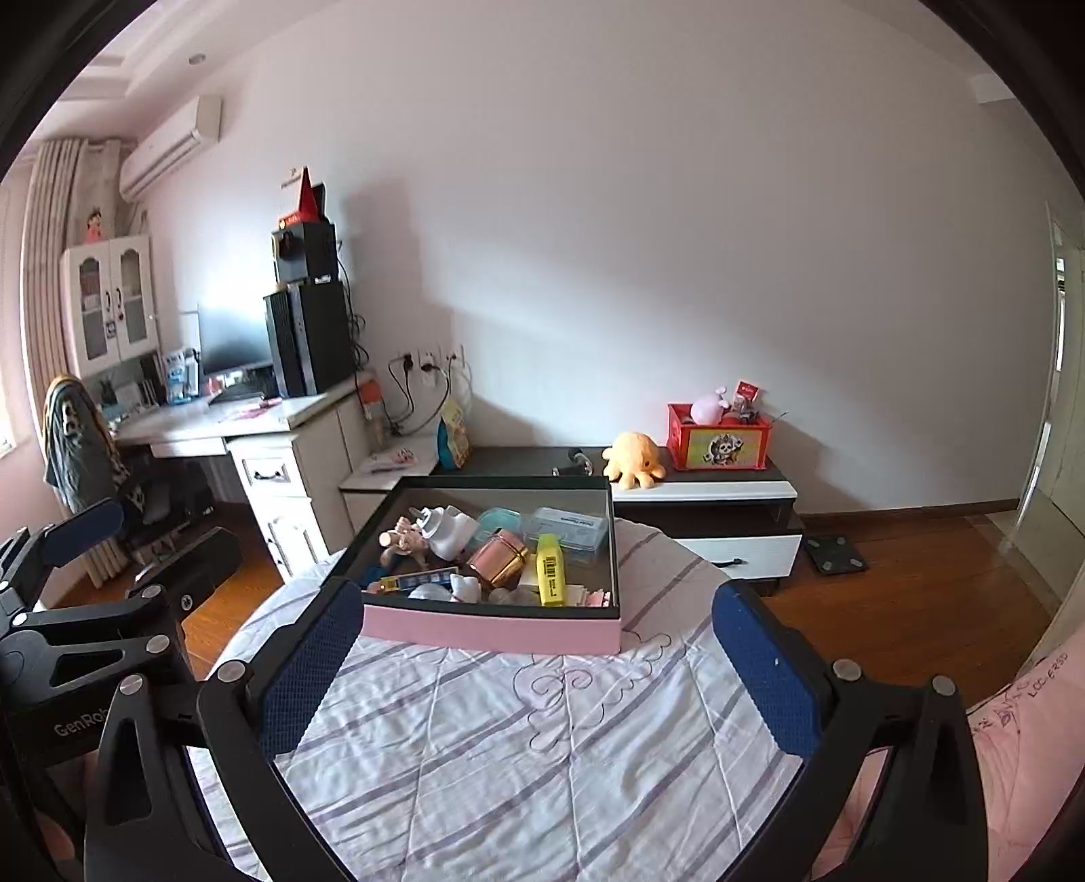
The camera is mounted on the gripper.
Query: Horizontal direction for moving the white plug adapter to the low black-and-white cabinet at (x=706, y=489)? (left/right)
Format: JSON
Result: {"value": "right"}
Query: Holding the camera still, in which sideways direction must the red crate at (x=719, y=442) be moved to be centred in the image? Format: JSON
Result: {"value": "left"}
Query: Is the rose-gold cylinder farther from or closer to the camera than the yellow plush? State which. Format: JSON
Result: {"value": "closer"}
